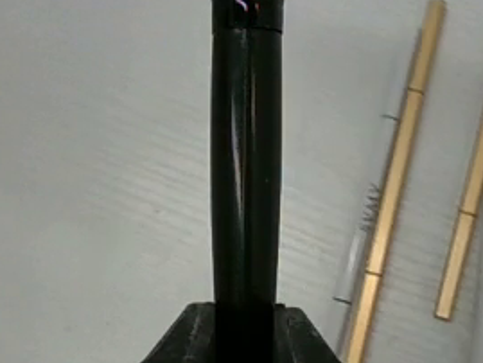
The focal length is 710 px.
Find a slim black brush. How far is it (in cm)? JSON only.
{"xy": [246, 63], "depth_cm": 13.3}
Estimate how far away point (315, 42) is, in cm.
29.0
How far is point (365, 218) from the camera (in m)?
0.271
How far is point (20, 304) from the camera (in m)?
0.295
